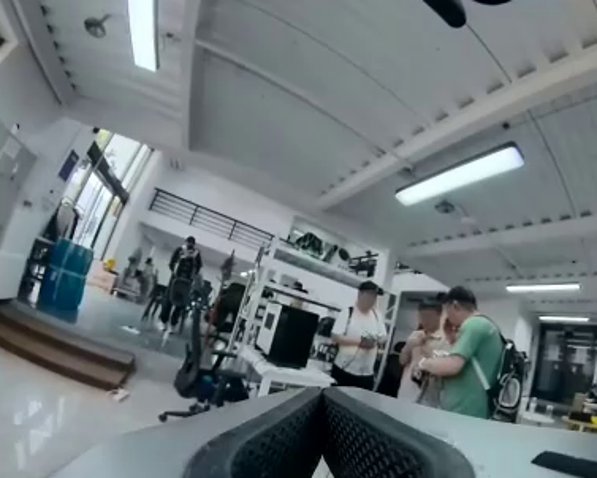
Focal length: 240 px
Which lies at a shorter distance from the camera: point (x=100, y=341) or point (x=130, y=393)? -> point (x=130, y=393)
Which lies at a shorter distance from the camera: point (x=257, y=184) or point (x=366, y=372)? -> point (x=366, y=372)
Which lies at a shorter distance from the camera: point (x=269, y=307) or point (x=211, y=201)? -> point (x=269, y=307)
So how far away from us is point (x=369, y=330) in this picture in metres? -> 2.08
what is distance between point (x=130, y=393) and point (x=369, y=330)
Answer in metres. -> 2.32
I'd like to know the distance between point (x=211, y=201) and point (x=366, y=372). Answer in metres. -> 6.59
